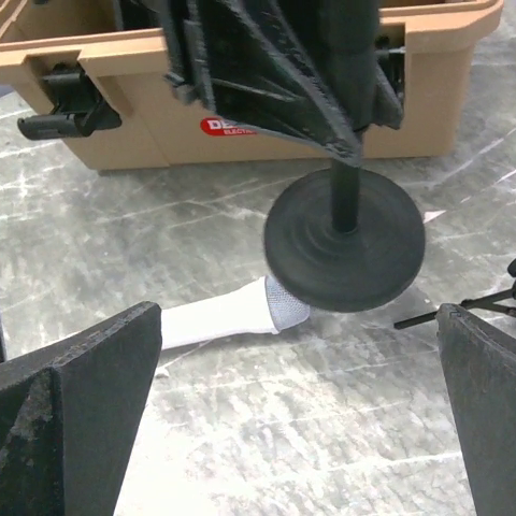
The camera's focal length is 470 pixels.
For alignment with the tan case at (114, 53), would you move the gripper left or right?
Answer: left
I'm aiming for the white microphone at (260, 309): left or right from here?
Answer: left
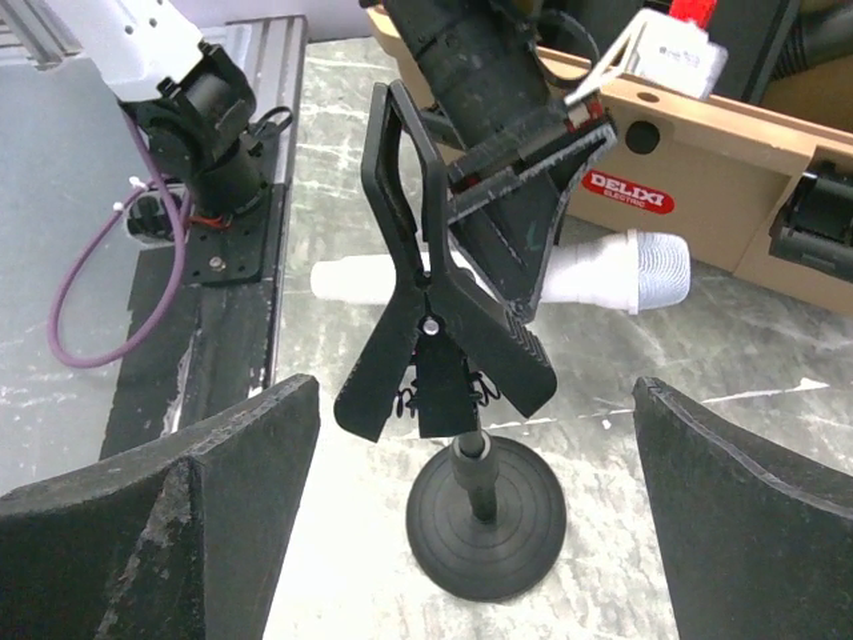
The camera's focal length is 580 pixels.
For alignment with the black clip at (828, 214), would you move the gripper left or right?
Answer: right
